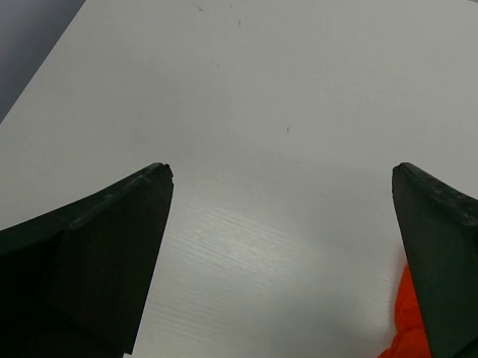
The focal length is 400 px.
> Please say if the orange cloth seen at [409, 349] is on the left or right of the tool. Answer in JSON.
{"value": "right"}
